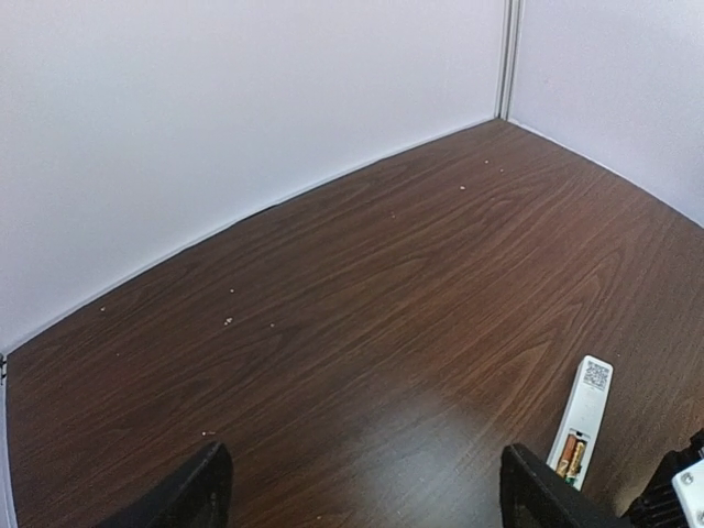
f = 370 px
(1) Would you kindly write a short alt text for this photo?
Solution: A white device with its battery compartment open lies on a dark wood-grain surface bordered by pale panels.
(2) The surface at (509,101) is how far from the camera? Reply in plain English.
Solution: Along the camera's viewing axis, the surface at (509,101) is 0.800 metres out.
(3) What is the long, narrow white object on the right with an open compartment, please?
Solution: It looks like a remote control.
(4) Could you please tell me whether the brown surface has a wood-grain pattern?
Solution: Yes, it does.
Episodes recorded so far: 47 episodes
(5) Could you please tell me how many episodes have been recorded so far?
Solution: So far, 47 episodes have been recorded.
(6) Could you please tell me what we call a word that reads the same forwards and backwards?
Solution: A palindrome.
